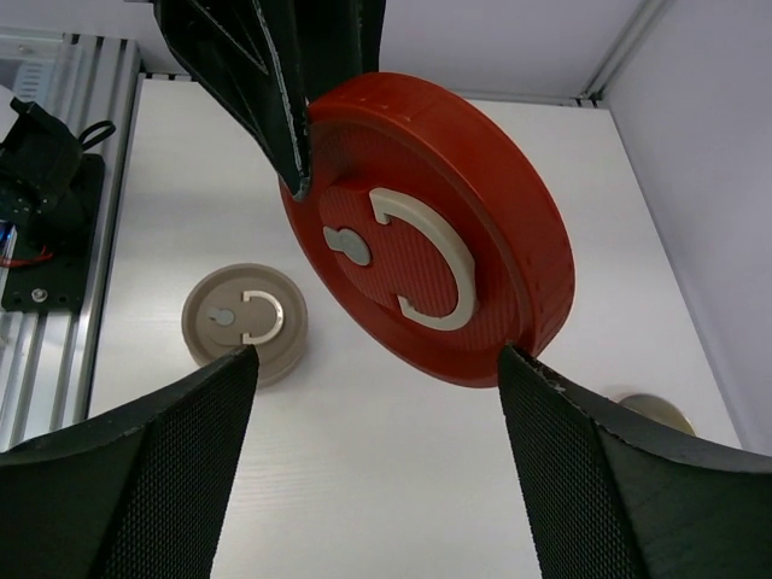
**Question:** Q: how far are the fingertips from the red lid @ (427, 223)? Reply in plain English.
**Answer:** Looks like 45 millimetres.

